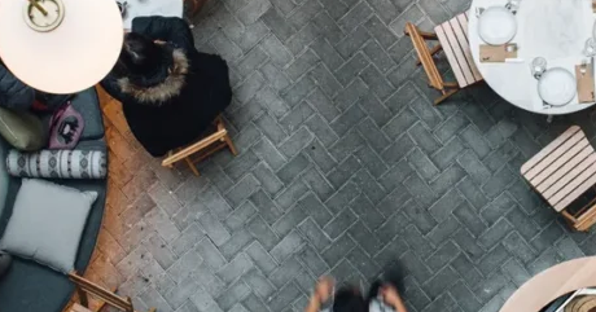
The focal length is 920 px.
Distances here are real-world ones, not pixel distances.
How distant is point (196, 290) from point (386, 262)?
4.40 ft

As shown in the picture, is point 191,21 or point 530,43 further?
point 191,21

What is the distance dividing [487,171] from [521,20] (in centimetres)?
121

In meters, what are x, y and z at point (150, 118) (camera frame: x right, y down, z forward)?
(-0.90, -0.23, 5.91)

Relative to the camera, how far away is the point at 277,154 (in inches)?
258

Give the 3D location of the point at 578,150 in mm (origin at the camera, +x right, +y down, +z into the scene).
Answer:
(1854, -36, 5933)

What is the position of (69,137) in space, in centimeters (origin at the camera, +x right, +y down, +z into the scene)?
(-154, -12, 658)

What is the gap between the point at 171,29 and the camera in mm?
5761

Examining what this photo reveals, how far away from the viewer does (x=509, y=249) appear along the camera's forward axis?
6.28 m

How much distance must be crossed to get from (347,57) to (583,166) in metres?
1.83

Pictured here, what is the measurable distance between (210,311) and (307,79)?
1758 mm

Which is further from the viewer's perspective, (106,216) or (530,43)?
(106,216)

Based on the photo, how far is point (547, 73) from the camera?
220 inches

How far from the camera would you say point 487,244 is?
20.7ft

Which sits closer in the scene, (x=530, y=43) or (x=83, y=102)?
(x=530, y=43)

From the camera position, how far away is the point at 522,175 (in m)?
6.07

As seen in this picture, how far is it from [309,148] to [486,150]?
49.2 inches

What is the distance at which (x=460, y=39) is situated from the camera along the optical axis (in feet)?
20.0

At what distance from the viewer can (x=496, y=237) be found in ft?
20.7

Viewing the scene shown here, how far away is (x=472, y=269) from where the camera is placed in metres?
6.31

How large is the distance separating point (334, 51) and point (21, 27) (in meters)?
3.55
